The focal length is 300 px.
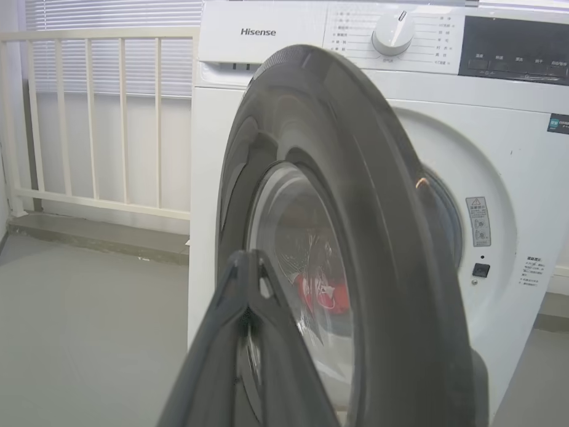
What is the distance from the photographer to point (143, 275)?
1409 millimetres

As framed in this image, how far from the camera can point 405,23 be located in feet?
1.442

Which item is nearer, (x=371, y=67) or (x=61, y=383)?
(x=371, y=67)

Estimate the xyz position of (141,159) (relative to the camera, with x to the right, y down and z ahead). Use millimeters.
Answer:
(-771, -295, 1565)

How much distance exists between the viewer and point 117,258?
1.563 m

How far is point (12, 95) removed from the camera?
5.011 ft

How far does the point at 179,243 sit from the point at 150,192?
33.1cm

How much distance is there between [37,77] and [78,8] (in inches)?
17.03

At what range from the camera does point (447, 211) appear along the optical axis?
0.484m

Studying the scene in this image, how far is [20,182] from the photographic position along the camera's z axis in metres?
1.697

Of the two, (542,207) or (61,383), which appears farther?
(61,383)

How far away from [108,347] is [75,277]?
613 millimetres

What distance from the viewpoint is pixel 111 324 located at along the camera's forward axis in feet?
3.275

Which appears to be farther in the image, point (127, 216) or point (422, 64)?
point (127, 216)

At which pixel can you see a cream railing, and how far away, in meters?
(98, 115), 1.528 meters

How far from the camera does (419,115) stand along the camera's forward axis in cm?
47.4

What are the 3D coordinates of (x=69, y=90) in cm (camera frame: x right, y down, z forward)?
(-115.2, -66.7, 150.7)

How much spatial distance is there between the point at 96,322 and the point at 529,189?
1251mm
